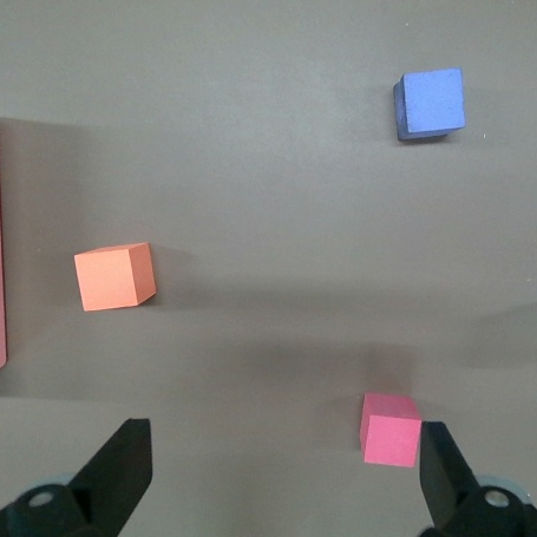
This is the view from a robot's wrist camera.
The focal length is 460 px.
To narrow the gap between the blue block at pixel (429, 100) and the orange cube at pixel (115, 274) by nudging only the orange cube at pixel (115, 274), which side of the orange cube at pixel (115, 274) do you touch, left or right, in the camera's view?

left

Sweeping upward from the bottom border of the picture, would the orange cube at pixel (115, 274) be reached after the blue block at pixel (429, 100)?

no

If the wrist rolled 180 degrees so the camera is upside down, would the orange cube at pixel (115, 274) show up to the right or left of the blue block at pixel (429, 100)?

right

